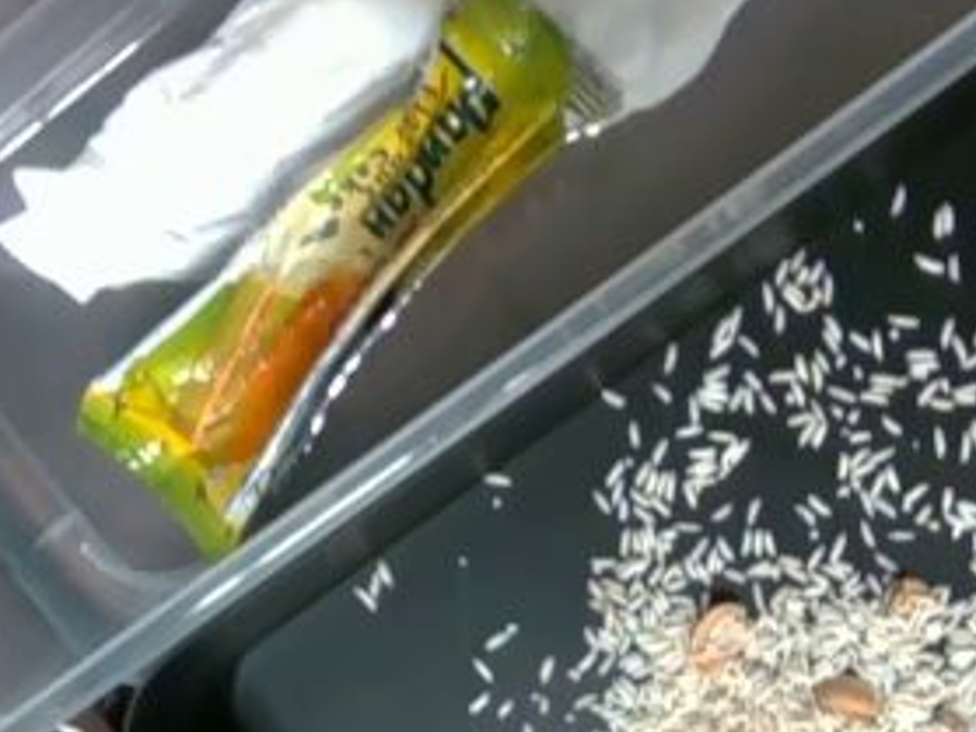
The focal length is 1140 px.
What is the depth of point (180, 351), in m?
0.246
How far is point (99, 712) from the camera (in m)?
0.283
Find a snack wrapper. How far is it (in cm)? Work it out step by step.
Position in the image: (201, 404)
Endpoints: (145, 483), (564, 32)
Size in pixels = √((564 − 145)² + (483 − 32)²) = 616 px
Actual size ≈ 13.5 cm
Depth = focal length × actual size ÷ size in pixels = 1140 × 13.5 ÷ 616 = 25.0 cm
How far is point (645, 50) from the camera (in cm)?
24.2
